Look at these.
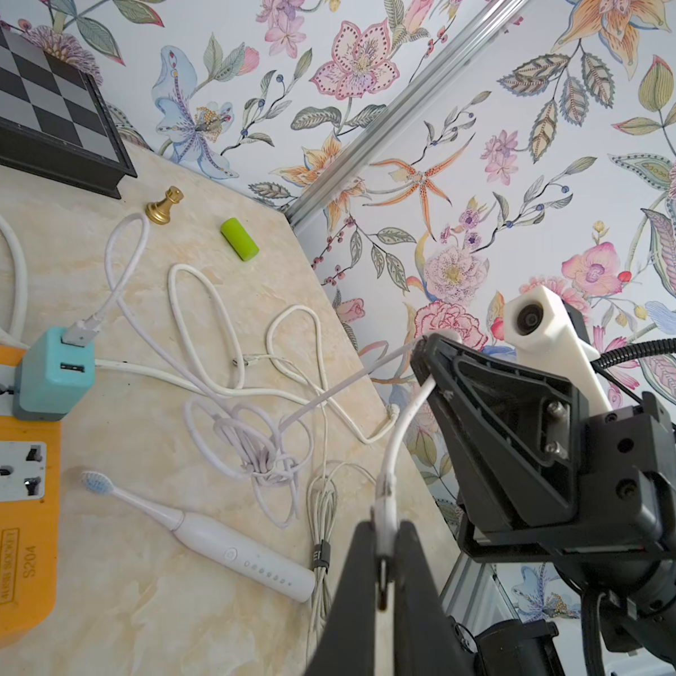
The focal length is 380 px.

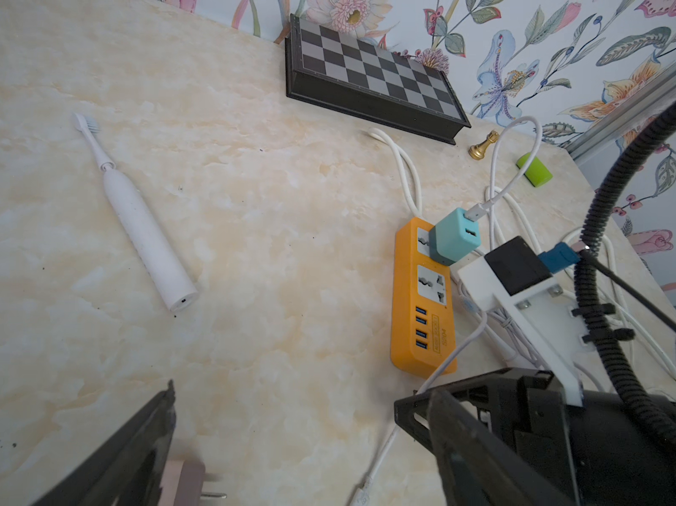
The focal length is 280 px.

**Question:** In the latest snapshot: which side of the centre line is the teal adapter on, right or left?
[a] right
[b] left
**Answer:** a

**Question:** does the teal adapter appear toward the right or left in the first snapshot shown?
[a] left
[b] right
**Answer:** a

